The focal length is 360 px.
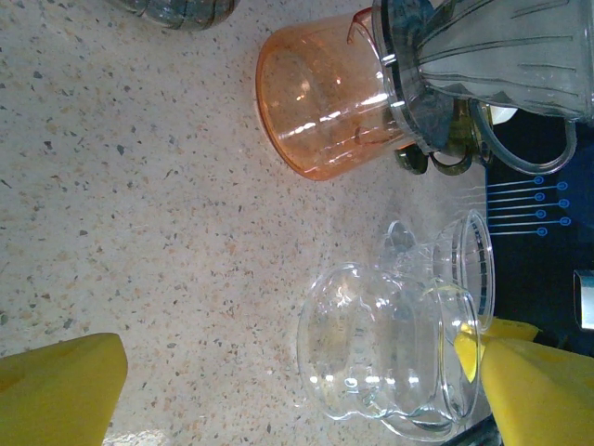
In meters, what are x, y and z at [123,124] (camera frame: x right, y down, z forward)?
(-0.077, -0.044, 0.160)

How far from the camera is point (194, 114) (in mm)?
191

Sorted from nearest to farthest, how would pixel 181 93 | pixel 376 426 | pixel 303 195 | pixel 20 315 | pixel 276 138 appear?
pixel 20 315 → pixel 181 93 → pixel 276 138 → pixel 303 195 → pixel 376 426

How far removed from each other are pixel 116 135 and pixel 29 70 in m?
0.037

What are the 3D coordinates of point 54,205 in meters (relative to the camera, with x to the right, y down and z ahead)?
(-0.093, -0.006, 0.137)

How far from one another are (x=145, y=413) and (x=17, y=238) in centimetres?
9.0

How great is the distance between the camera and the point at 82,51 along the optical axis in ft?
0.489

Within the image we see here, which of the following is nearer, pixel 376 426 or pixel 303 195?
pixel 303 195

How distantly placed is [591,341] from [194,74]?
0.776m

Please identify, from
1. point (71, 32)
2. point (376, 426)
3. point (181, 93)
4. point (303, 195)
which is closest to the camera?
point (71, 32)

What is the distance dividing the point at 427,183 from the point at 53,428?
462 mm

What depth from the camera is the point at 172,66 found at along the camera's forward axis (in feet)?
0.598

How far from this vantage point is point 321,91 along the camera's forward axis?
200 mm

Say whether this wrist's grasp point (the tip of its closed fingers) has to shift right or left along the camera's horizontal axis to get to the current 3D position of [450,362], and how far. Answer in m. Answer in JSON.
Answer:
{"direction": "right", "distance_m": 0.078}

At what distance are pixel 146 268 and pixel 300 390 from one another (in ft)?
0.455

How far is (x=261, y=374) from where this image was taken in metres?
0.213

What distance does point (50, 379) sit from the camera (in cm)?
6.7

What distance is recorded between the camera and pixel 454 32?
0.167 metres

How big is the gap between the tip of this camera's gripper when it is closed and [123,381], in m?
0.048

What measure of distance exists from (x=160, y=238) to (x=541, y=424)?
6.04 inches

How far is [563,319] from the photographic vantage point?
659 millimetres

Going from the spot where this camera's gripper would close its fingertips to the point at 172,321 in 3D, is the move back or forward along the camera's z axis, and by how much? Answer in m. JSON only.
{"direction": "forward", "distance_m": 0.078}

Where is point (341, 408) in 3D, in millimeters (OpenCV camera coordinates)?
(33, 138, 266)

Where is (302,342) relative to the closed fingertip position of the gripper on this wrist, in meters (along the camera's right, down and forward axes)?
(0.002, 0.047, 0.151)

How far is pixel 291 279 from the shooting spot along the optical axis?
0.242 m

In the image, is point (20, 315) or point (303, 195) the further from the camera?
point (303, 195)

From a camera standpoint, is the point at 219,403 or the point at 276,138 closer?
the point at 219,403
